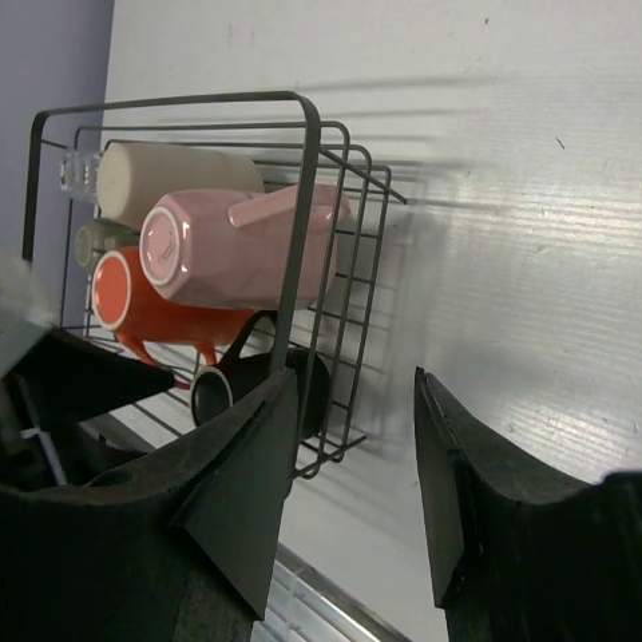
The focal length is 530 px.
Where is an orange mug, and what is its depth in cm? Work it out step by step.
Position in the image: (130, 308)
Edge pixels: (93, 279), (215, 346)
Size in pixels = √((215 − 93)² + (346 − 279)²) = 139 px
True size ≈ 10.3 cm
Depth = focal length × true size ÷ size in pixels = 530 × 10.3 ÷ 139 = 39.3 cm
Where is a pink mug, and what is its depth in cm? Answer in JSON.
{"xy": [214, 246], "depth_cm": 30.5}
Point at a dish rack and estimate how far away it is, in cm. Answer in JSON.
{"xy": [341, 163], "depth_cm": 29.6}
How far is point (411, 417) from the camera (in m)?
0.362
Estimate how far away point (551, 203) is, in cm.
29.9
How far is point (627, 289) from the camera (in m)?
0.274
